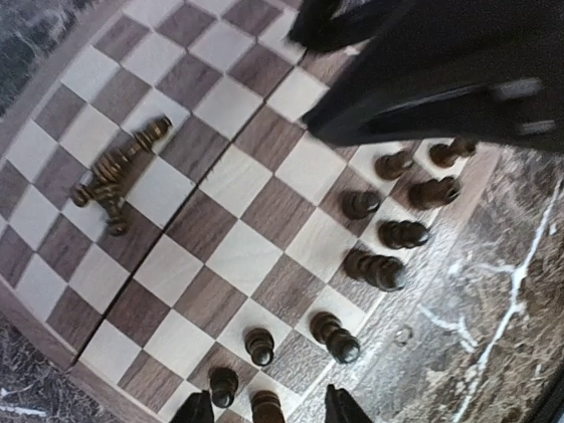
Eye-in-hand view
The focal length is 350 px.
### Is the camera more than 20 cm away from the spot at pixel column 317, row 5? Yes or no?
no

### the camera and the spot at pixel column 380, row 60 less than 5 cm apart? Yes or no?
no

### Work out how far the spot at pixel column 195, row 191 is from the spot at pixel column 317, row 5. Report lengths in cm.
The spot at pixel column 317, row 5 lies at a distance from the spot at pixel column 195, row 191 of about 11.7 cm.

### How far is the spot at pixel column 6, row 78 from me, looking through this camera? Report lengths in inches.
From the lens, the spot at pixel column 6, row 78 is about 7.8 in away.

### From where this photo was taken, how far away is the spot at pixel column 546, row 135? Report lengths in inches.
The spot at pixel column 546, row 135 is at a depth of 2.6 in.

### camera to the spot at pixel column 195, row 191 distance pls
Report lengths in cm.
Looking through the camera, the spot at pixel column 195, row 191 is about 18.2 cm away.

